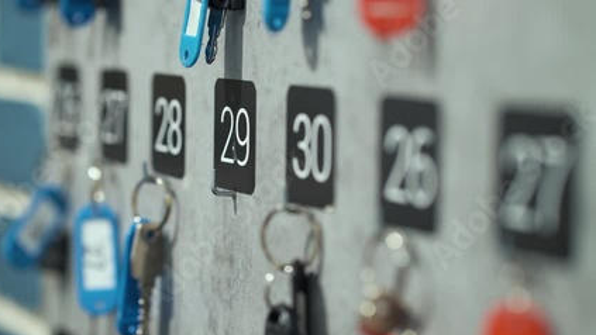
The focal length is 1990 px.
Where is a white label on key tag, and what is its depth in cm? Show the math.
Pixel: (99, 255)
Endpoints: (96, 220), (100, 289)
Apparent span = √((100 - 96)² + (289 - 220)²) = 69 px
Actual span ≈ 3.2 cm
Distance = focal length · actual span / apparent span = 1990 · 3.2 / 69 = 92.3 cm
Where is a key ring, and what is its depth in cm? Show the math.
Pixel: (295, 213)
Endpoints: (279, 270), (302, 207)
Apparent span = √((302 - 279)² + (270 - 207)²) = 67 px
Actual span ≈ 2.6 cm
Distance = focal length · actual span / apparent span = 1990 · 2.6 / 67 = 77.2 cm
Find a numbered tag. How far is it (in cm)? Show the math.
Pixel: (537, 182)
Endpoints: (536, 113), (538, 251)
Apparent span = √((538 - 536)² + (251 - 113)²) = 138 px
Actual span ≈ 4.6 cm
Distance = focal length · actual span / apparent span = 1990 · 4.6 / 138 = 66.3 cm
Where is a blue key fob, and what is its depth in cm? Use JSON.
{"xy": [128, 289], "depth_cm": 85.0}
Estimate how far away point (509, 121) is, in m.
0.666
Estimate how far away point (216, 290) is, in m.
0.829
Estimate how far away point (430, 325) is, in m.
0.701
